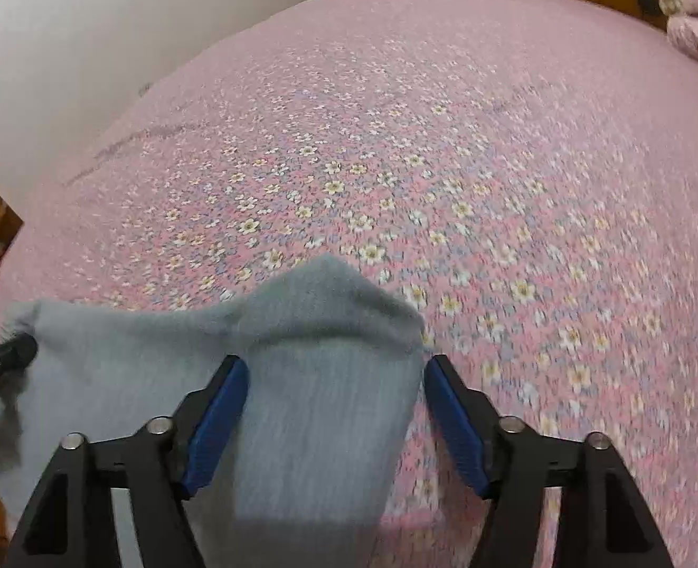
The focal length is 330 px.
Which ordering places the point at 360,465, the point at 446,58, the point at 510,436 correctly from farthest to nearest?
the point at 446,58 → the point at 360,465 → the point at 510,436

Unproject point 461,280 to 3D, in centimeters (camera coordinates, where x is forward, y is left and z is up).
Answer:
(11.9, -4.3, 0.1)

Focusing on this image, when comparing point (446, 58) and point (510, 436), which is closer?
point (510, 436)

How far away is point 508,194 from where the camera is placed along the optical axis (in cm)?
13.8

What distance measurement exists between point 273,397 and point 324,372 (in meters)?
0.020

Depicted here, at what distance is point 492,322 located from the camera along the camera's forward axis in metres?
0.109

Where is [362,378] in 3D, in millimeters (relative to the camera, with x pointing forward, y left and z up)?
(102, -5, -30)

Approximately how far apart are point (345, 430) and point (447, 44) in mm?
329

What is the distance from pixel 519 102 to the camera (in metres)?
0.181

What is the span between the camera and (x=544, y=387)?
0.310 feet

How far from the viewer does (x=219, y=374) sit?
0.095 metres

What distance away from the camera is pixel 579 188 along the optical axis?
0.137m

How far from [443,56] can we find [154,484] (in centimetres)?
32.6

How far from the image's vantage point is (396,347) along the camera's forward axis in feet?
0.349

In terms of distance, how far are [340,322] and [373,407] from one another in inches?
1.18

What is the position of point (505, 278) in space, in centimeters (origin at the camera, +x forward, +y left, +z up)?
(11.7, -6.1, 0.2)

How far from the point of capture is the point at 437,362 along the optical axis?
98 mm

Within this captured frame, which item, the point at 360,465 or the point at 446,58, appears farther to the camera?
the point at 446,58

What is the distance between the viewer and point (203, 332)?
12.0 cm

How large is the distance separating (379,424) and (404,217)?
0.280 feet

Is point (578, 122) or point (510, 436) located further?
point (578, 122)

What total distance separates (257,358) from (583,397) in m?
0.118

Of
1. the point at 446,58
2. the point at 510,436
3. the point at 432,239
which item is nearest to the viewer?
the point at 510,436
